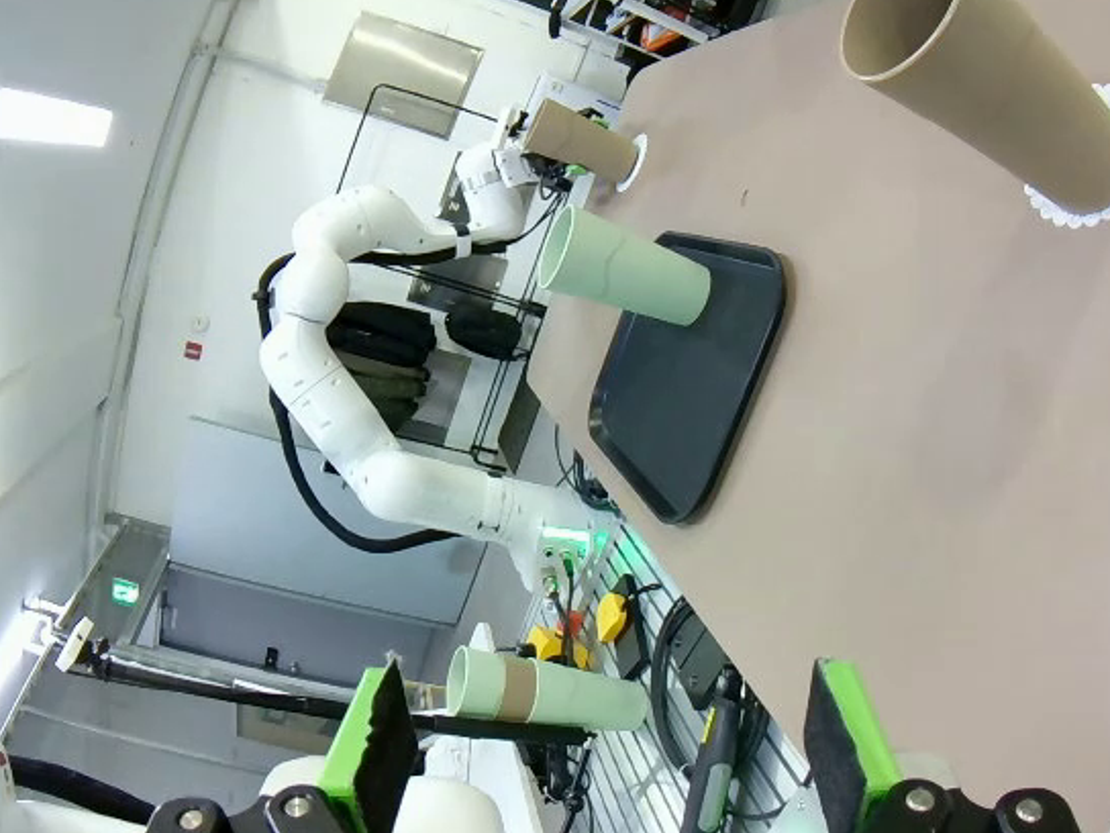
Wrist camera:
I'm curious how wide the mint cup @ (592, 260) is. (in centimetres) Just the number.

7.2

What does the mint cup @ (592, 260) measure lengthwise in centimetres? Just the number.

17.5

